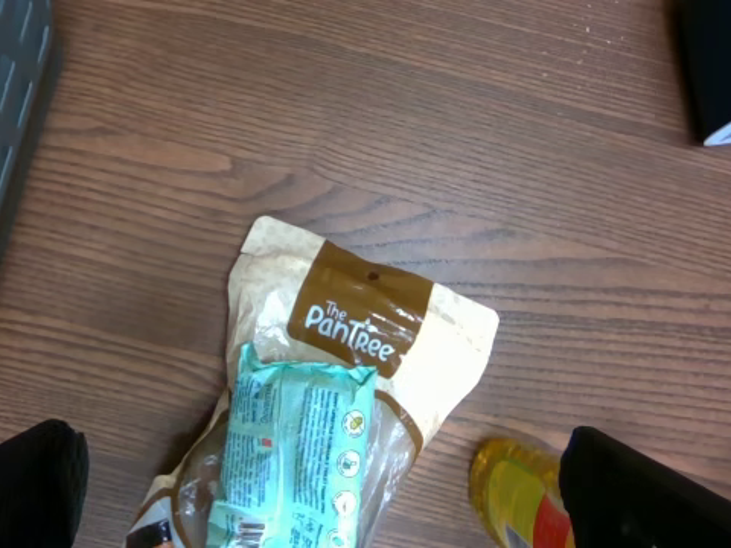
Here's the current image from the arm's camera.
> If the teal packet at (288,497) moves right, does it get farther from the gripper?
No.
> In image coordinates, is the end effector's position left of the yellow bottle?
Yes.
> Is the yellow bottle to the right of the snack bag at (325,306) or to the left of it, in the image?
Right.
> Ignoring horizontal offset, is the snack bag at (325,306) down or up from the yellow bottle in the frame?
Up.
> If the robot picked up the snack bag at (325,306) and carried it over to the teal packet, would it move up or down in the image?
Down.
